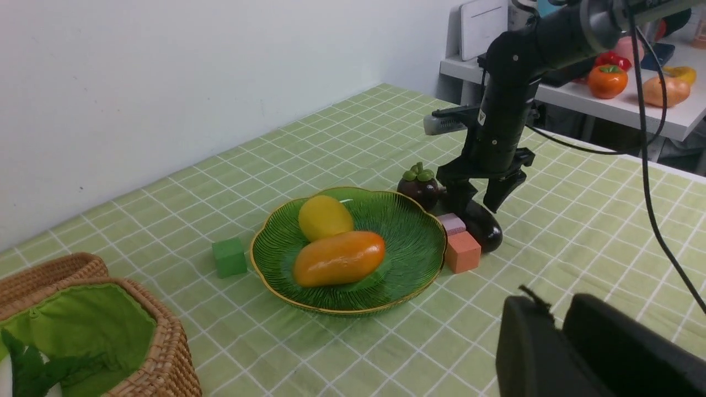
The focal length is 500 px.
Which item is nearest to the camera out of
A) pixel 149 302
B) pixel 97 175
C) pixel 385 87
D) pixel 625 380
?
pixel 625 380

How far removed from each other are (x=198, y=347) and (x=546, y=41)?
1.550 feet

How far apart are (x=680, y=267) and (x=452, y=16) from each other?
813 mm

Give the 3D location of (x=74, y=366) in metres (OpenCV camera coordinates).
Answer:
(-0.257, 0.148, 0.456)

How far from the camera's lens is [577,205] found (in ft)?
2.39

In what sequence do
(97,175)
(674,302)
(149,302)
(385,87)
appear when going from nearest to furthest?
(149,302) → (674,302) → (97,175) → (385,87)

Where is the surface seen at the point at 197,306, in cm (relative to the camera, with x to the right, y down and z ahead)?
(-18.7, 12.0, 58.5)

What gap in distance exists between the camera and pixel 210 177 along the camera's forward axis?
0.81 m

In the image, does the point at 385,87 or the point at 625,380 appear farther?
the point at 385,87

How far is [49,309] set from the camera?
447 mm

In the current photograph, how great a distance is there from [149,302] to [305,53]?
616 mm

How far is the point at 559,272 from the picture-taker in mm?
616

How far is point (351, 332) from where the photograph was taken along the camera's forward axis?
549 mm

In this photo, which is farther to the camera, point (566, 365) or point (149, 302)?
point (149, 302)

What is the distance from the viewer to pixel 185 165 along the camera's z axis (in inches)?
33.21

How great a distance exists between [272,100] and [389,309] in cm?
52.0

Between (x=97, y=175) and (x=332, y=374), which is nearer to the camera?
(x=332, y=374)

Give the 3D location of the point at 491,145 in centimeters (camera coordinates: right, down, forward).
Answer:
(15.4, -6.7, 56.9)

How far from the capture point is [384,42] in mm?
1066

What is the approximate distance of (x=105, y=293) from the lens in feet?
1.50

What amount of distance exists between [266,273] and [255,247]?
37mm

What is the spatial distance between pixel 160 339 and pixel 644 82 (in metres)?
1.02

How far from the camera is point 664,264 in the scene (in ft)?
2.04
